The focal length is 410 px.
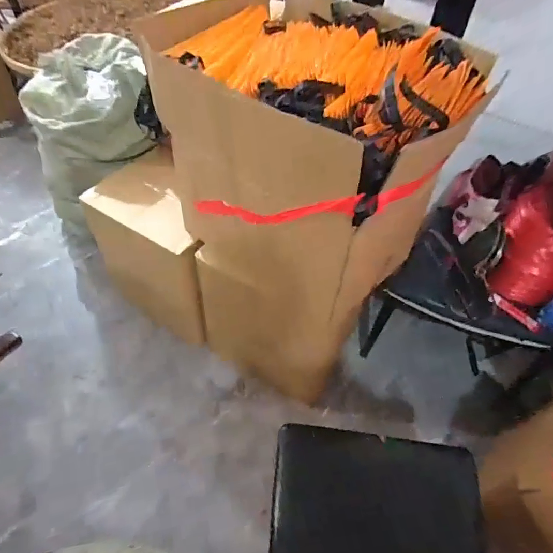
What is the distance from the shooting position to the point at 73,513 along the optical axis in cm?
126.4

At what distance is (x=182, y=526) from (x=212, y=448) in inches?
9.98

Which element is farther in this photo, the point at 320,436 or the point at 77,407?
the point at 77,407

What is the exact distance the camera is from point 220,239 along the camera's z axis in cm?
130.7

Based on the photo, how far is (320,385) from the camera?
4.515 feet

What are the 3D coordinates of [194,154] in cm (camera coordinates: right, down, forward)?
(-21.4, -31.1, 108.8)

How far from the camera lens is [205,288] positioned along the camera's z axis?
139.1 centimetres

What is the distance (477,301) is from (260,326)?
70.9cm

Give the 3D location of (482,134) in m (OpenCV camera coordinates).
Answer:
(0.720, -0.491, 1.518)

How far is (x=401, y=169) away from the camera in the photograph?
3.610ft

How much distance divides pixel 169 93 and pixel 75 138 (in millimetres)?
697

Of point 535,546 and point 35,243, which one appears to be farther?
point 35,243

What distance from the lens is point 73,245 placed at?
202.7 centimetres

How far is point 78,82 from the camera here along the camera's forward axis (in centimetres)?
152.7

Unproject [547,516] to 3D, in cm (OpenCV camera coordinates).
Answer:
(65.9, 58.6, 97.9)

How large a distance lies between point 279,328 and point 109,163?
89.0 centimetres

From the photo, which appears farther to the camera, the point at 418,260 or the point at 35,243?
the point at 35,243

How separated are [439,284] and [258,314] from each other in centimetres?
63.5

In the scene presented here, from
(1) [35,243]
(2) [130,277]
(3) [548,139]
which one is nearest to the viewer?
(3) [548,139]

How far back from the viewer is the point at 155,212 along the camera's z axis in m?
1.382

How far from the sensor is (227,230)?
129.8cm

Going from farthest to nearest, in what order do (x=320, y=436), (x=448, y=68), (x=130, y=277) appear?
(x=130, y=277) > (x=320, y=436) > (x=448, y=68)

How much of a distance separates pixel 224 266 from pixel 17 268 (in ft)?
4.467
